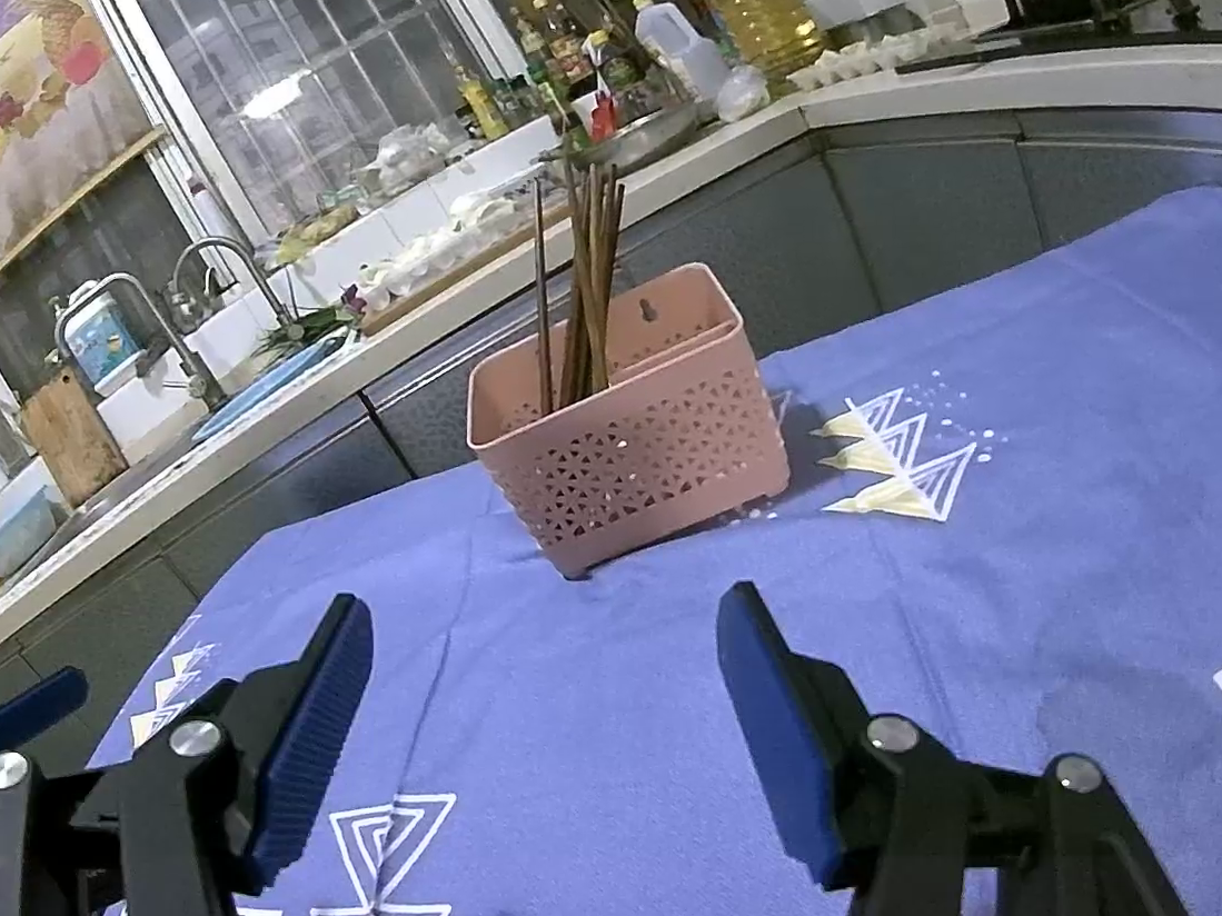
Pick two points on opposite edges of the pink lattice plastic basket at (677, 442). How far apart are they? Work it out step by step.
True size: about 15.5 cm
Opposite edges: (492, 477), (757, 368)
Apparent size = sqrt((757 - 492)^2 + (477 - 368)^2) = 287 px
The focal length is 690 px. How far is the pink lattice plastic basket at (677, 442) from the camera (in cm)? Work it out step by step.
Distance from the camera = focal length * true size / apparent size = 690 * 15.5 / 287 = 37.3 cm
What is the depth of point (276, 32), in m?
1.325
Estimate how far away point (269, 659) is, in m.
0.496
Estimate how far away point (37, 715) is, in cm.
20.4
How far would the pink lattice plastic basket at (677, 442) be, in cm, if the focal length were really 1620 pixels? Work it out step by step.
Distance from the camera = focal length * true size / apparent size = 1620 * 15.5 / 287 = 87.5 cm
